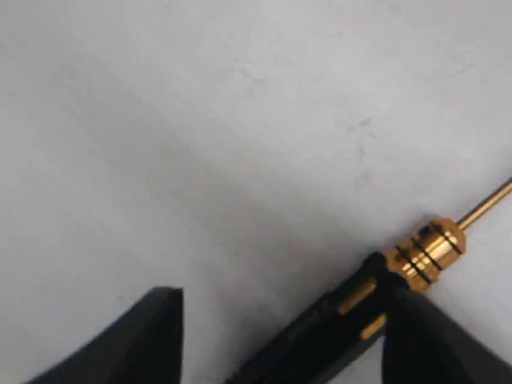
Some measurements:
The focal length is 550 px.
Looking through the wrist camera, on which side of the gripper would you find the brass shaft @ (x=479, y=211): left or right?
right
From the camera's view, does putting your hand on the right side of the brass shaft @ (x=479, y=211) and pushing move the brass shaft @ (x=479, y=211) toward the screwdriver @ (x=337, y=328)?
yes
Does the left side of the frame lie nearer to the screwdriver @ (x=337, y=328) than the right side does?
no
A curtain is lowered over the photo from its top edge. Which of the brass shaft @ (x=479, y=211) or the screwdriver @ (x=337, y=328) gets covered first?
the brass shaft
